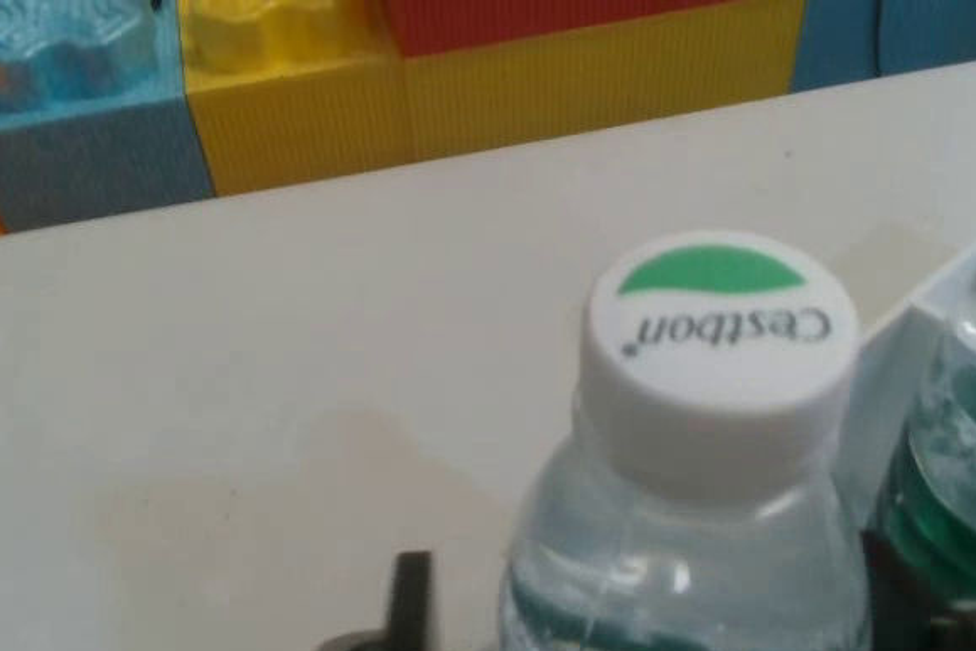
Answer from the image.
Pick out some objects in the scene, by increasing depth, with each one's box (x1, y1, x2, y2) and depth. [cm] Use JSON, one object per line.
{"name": "yellow toy block", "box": [180, 0, 413, 196], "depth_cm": 71.1}
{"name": "yellow toy block", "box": [406, 0, 806, 159], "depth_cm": 76.7}
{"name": "blue toy block", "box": [791, 0, 880, 91], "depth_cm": 78.2}

